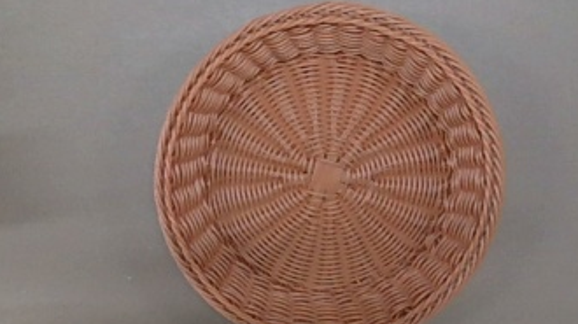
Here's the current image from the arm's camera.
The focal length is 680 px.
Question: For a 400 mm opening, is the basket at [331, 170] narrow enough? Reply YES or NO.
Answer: YES

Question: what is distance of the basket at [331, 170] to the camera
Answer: 610 mm

